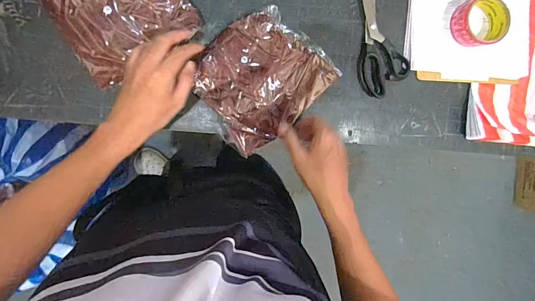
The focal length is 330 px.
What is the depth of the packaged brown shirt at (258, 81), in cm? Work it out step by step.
Edges: (228, 138), (319, 47)
Physical size ≈ 22.1 cm
Size in pixels = √((319 − 228)² + (138 − 47)²) = 129 px
Depth = focal length × physical size / size in pixels = 330 × 22.1 / 129 = 56.5 cm
